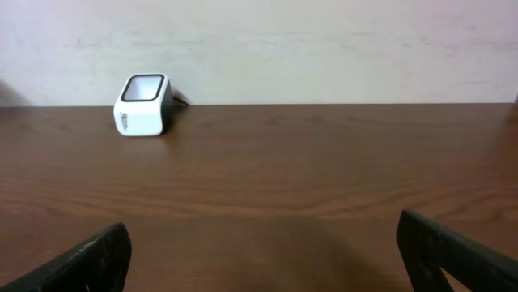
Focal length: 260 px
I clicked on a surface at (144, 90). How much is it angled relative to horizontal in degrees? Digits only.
21
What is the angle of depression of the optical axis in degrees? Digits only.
32
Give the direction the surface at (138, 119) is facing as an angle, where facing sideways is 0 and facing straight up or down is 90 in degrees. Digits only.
4
